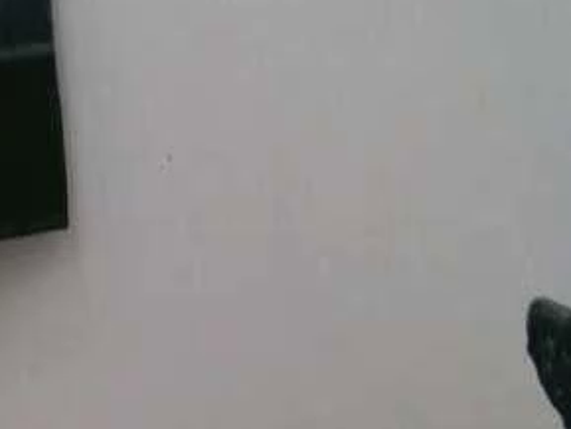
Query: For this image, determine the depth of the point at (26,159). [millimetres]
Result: 509 mm
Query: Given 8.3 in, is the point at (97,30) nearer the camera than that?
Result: no
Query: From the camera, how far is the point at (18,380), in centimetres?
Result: 56.8 cm
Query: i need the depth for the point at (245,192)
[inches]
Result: 22.5 in
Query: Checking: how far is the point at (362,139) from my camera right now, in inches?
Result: 22.9 in
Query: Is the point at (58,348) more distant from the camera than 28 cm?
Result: yes
